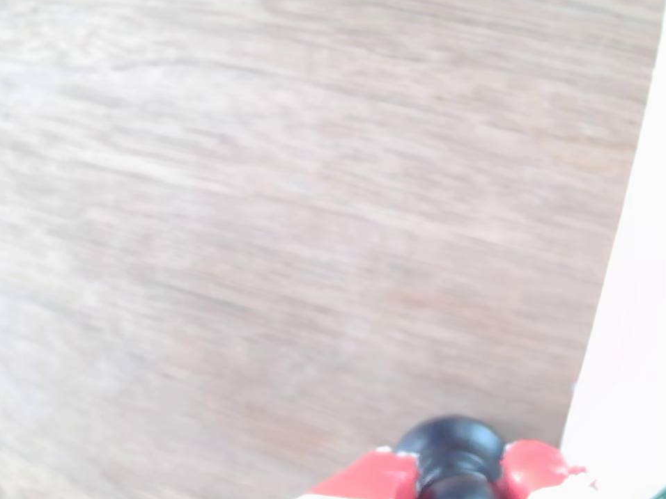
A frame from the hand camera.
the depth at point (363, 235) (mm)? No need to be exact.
130 mm
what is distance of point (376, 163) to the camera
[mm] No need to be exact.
130 mm
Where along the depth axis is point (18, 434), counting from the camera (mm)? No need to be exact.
143 mm
